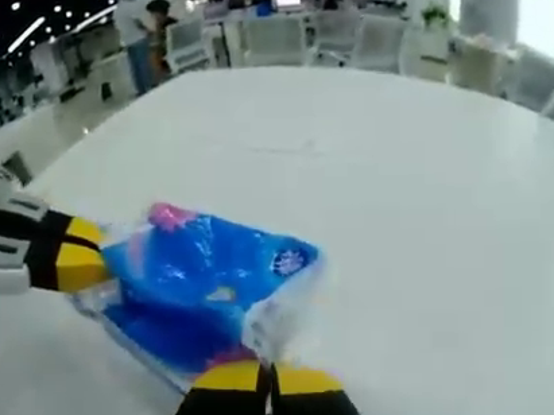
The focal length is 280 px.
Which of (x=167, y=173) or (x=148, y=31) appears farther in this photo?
(x=148, y=31)

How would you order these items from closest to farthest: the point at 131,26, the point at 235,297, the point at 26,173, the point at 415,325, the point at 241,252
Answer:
1. the point at 235,297
2. the point at 241,252
3. the point at 415,325
4. the point at 26,173
5. the point at 131,26

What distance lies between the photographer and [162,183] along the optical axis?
0.45 metres

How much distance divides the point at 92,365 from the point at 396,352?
11.73 inches

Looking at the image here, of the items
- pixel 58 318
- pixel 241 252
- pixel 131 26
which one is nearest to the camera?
pixel 241 252

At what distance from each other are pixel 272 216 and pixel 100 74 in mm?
5118

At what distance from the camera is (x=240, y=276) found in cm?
15.4

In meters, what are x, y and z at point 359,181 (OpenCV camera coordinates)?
(0.117, -0.039, 0.396)

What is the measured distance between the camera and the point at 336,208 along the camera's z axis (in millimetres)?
357

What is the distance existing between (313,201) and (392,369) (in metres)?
0.23

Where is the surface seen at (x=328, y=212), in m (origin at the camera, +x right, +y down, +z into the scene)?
(0.064, 0.005, 0.352)

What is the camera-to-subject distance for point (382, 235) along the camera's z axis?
1.033 feet

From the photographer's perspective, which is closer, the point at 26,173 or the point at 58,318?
the point at 58,318

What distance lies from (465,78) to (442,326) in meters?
3.13

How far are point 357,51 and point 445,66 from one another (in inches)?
62.16

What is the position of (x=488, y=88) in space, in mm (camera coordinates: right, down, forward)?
(1999, -1189, 1989)

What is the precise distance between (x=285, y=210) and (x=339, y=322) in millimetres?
164

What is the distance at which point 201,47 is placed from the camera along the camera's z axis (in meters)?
2.77

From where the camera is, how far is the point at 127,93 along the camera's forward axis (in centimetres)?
387.3

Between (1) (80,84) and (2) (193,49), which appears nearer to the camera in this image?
(2) (193,49)

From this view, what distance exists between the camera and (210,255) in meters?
0.17

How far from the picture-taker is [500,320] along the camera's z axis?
20.9 cm

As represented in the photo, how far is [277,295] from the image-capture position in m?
0.13
